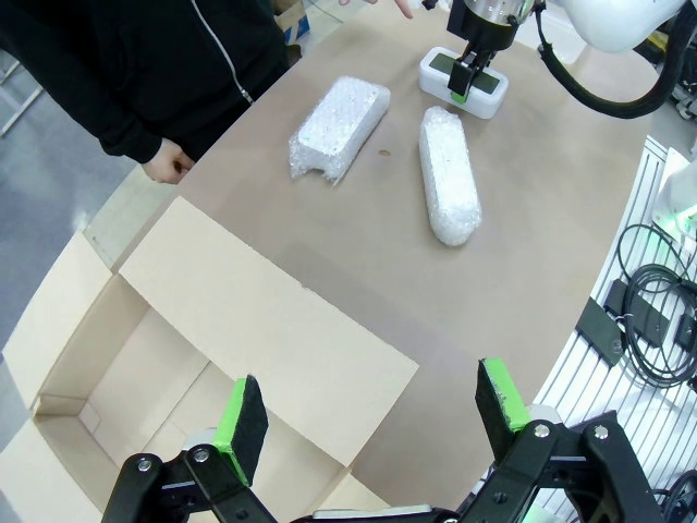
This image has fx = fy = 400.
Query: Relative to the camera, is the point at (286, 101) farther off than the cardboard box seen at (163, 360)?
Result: Yes.
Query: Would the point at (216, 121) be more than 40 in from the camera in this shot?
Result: No.
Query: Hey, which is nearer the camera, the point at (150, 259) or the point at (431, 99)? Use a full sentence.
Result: Looking at the point at (150, 259) and the point at (431, 99), what sits nearer the lens is the point at (150, 259).
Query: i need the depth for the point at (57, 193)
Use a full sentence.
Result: Measured from the camera, the point at (57, 193) is 66.9 in away.
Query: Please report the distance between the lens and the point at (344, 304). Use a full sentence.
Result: From where the picture was taken, the point at (344, 304) is about 19.6 in away.
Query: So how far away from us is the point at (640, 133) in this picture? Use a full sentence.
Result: The point at (640, 133) appears at a camera distance of 21.2 in.
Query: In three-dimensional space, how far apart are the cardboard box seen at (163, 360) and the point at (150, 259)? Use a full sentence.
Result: The direct distance between the cardboard box seen at (163, 360) and the point at (150, 259) works out to 6.0 in.
